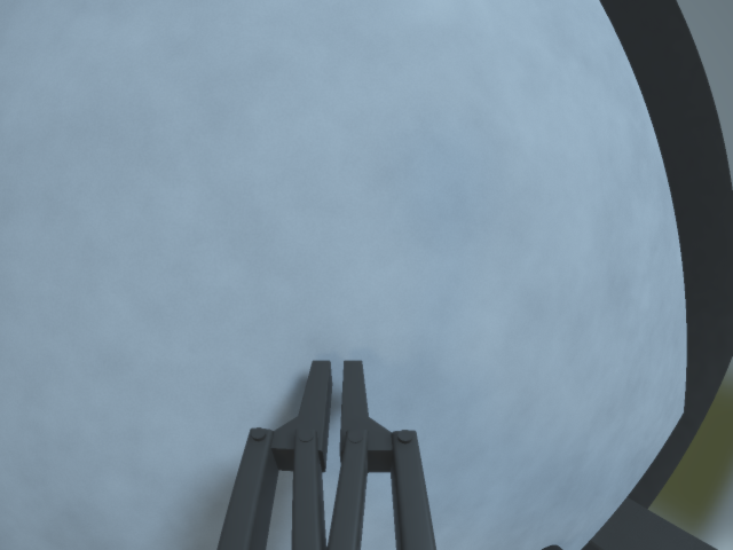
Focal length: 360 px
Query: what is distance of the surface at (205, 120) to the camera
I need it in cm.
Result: 11.6 cm
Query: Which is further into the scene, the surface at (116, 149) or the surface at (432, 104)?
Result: the surface at (432, 104)
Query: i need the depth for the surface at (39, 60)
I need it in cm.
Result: 8.5 cm
